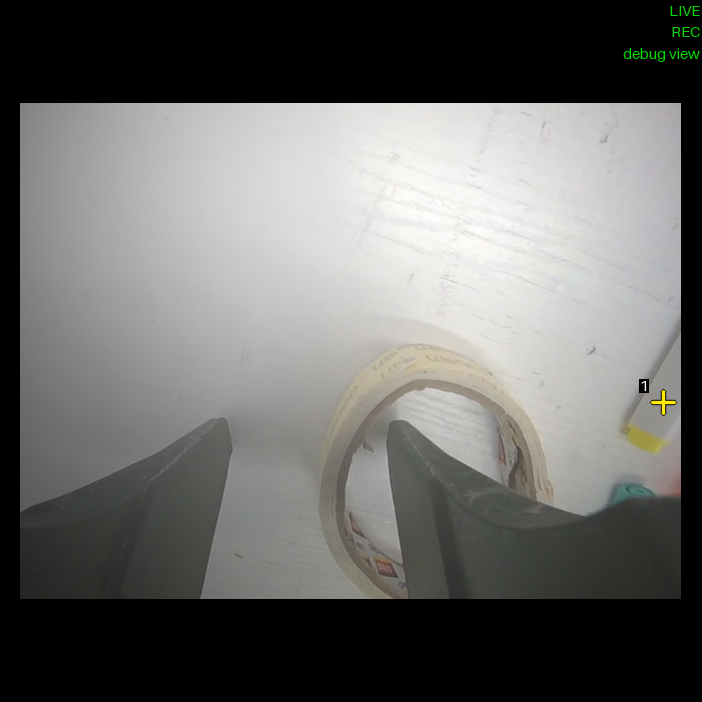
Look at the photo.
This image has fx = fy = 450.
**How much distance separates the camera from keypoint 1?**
approximately 0.148 meters

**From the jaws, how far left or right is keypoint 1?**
right 0.120 meters

